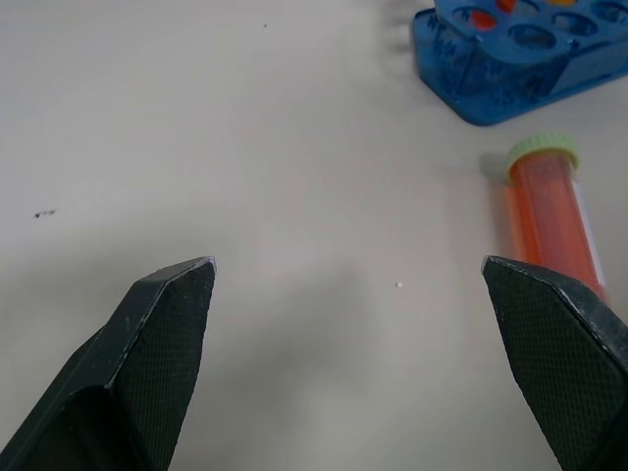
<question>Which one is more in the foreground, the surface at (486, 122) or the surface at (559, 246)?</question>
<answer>The surface at (559, 246)</answer>
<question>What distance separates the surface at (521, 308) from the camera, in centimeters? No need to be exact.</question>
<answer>8 cm</answer>
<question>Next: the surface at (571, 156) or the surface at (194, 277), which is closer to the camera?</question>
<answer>The surface at (194, 277)</answer>
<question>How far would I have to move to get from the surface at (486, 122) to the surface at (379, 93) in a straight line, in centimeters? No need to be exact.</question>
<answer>7 cm</answer>
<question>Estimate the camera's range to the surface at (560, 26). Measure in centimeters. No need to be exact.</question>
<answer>24 cm</answer>
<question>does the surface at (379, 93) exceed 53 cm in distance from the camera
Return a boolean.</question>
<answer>False</answer>
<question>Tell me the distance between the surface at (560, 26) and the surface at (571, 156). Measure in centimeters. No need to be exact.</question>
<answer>11 cm</answer>
